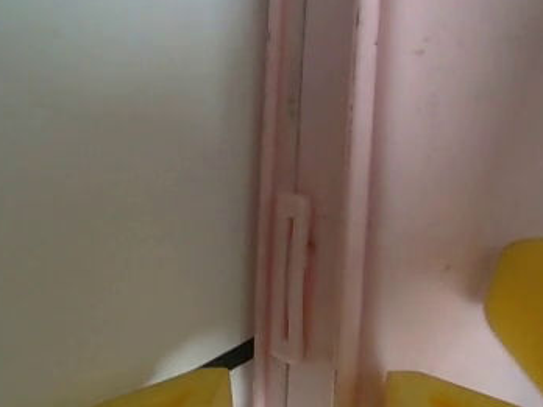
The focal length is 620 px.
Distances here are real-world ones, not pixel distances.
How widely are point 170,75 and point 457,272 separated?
0.057 metres

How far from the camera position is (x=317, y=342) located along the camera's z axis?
0.309 ft

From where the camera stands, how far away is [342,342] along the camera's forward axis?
91mm

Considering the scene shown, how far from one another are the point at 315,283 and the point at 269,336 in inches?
0.72

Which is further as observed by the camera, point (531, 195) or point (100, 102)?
point (531, 195)

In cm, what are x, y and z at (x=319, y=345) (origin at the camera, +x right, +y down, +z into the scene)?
(0.7, 2.1, 9.4)

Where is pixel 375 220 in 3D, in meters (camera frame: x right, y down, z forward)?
(0.015, 0.002, 0.091)

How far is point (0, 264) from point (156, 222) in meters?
0.023

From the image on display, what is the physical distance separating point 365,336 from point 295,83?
0.040m

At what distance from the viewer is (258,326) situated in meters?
0.110

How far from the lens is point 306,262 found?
95 mm

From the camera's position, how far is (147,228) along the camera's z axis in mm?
97

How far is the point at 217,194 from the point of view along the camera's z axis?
10.4 cm

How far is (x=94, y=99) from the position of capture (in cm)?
8.9

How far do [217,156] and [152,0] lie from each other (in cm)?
2.7

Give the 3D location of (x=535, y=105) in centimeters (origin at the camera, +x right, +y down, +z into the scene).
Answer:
(4.8, -1.8, 10.8)

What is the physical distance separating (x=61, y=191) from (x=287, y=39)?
0.134ft

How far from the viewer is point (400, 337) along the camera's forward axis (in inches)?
3.85

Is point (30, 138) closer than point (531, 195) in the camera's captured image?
Yes

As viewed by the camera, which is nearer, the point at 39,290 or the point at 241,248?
the point at 39,290

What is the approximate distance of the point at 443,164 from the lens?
0.097 meters
